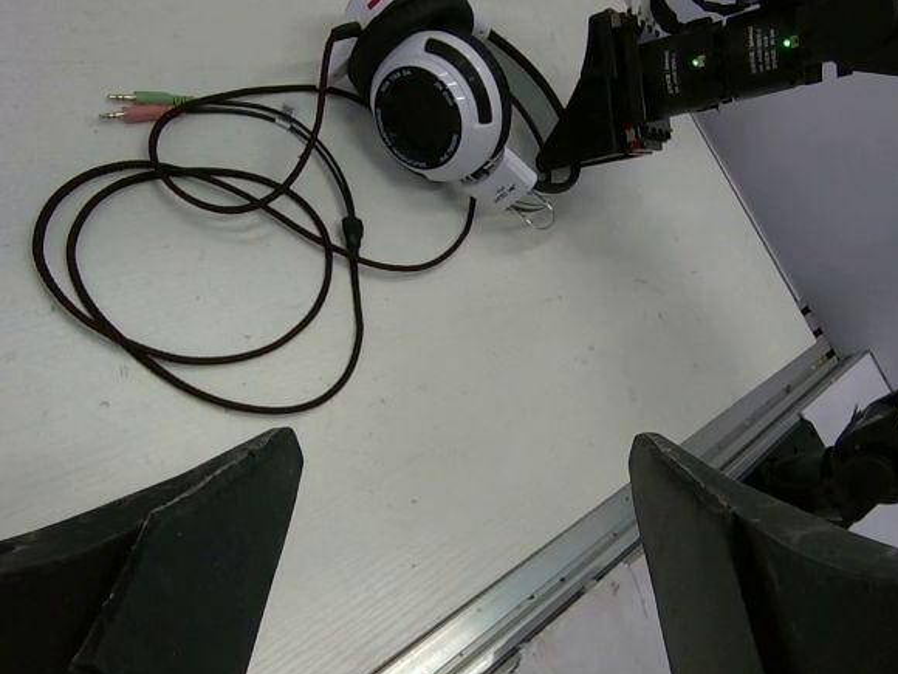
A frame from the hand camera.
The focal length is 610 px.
Direction to move the gripper sideways, away from the headphones at pixel column 442, row 79: right.
In the image, the sideways direction away from the black padded ear cup at pixel column 383, row 30 for the gripper is right.
